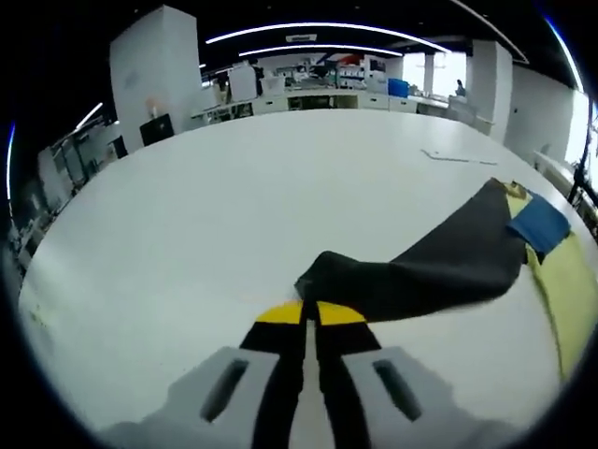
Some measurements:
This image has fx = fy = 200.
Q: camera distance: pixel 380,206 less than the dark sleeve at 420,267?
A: No.
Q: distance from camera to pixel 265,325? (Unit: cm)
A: About 8.2 cm.
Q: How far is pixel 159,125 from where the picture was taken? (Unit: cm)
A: About 148.9 cm.
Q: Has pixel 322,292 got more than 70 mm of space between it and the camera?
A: Yes.
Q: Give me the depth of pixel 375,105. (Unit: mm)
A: About 1929 mm.
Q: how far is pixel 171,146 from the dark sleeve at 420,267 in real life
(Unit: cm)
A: About 86.3 cm.
